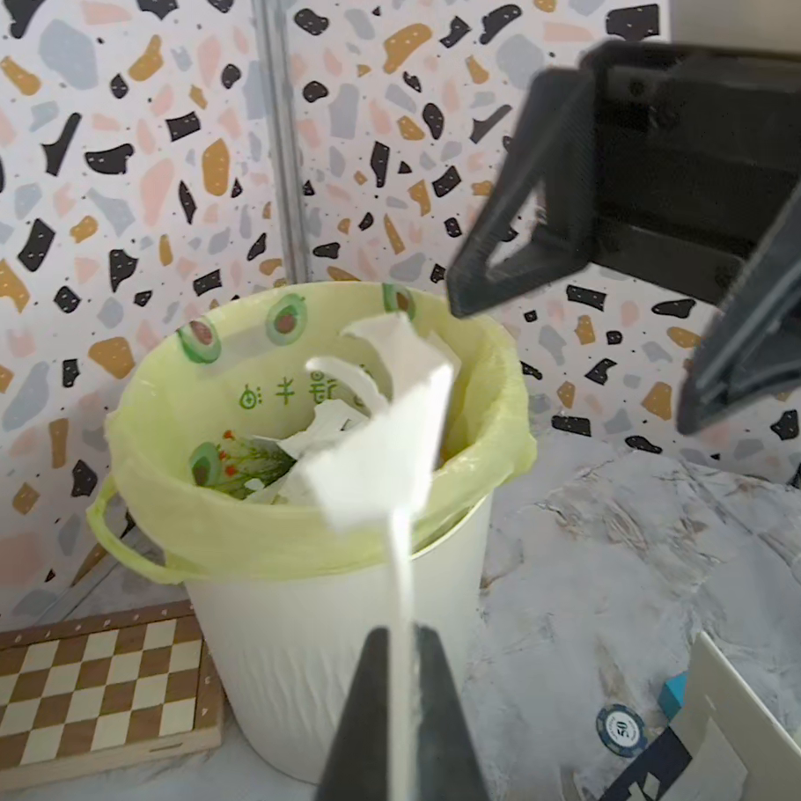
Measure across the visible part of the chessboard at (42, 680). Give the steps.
Real size ≈ 13.2 cm
Opposite edges: (32, 627), (63, 779)
Apparent size = √((63 - 32)² + (779 - 627)²) = 155 px
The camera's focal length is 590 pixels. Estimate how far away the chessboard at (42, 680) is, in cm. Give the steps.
Depth = focal length · real size / apparent size = 590 · 13.2 / 155 = 50.2 cm
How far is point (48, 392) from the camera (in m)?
0.594
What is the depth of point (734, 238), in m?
0.180
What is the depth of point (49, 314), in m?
0.582
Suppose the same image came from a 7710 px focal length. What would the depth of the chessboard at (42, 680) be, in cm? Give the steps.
Depth = focal length · real size / apparent size = 7710 · 13.2 / 155 = 656.6 cm
